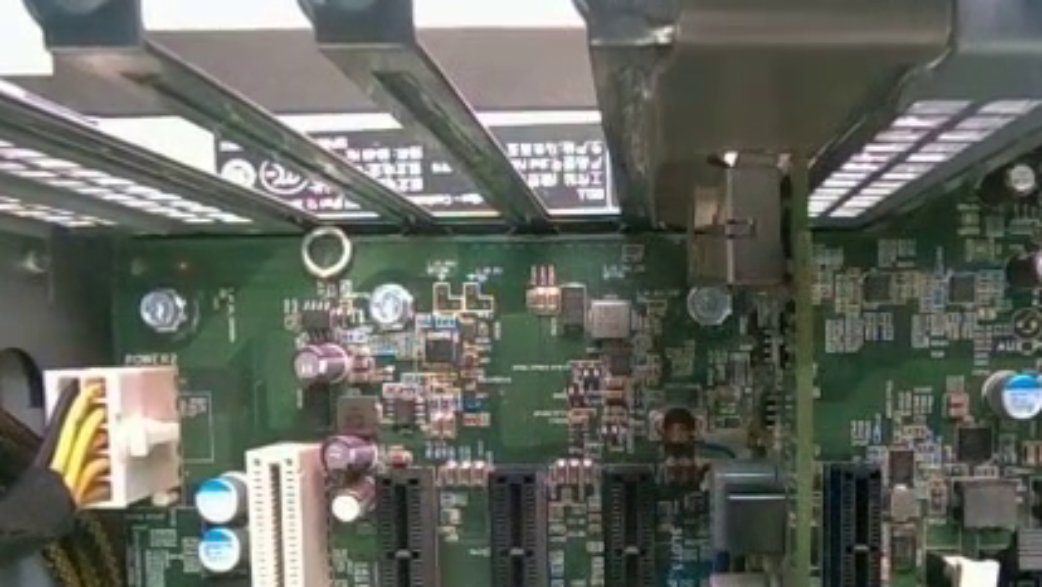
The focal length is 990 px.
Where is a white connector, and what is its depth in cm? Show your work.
Pixel: (142, 394)
Endpoints: (111, 369), (117, 508)
Size in pixels = sqrt((117 - 111)^2 + (508 - 369)^2) = 139 px
True size: about 2.3 cm
Distance = focal length * true size / size in pixels = 990 * 2.3 / 139 = 16.4 cm
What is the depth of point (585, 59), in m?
0.084
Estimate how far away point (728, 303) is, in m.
0.181
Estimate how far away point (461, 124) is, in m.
0.103
